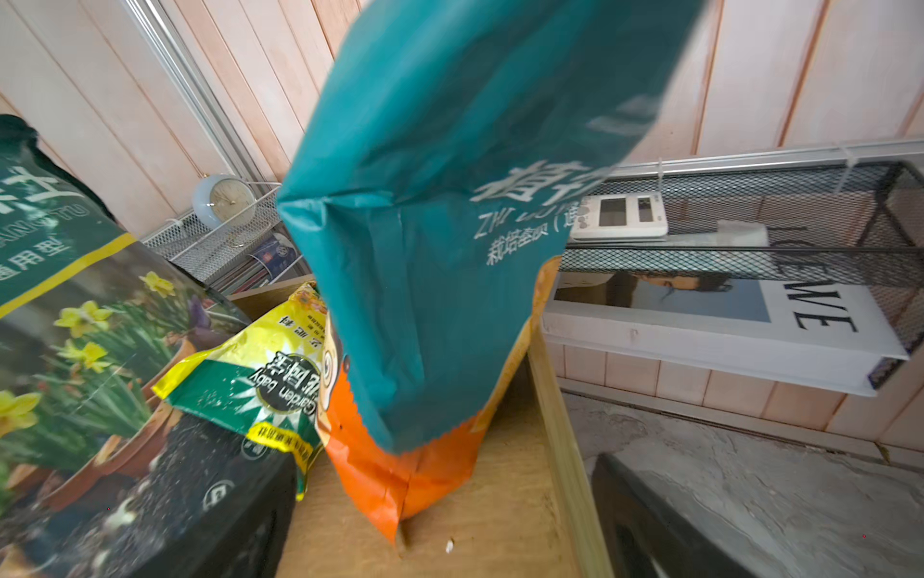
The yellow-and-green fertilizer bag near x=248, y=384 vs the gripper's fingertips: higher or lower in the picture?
higher
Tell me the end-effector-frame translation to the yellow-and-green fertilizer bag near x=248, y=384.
left 12.4 cm, down 5.3 cm and forward 9.1 cm
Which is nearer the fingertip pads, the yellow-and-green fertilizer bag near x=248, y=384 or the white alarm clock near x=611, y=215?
the yellow-and-green fertilizer bag
